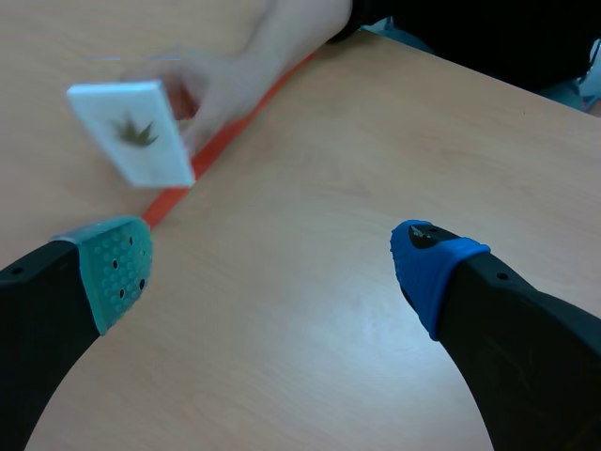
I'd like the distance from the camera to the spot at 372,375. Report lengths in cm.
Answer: 27.7 centimetres.
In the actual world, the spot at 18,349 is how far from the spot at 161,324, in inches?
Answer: 8.5 inches.
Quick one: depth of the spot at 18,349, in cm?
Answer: 7.4 centimetres.
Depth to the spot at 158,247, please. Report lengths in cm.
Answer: 31.1 centimetres.
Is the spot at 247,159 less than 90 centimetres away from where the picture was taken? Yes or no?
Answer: Yes.
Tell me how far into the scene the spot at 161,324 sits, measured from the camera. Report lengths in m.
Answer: 0.278 metres.
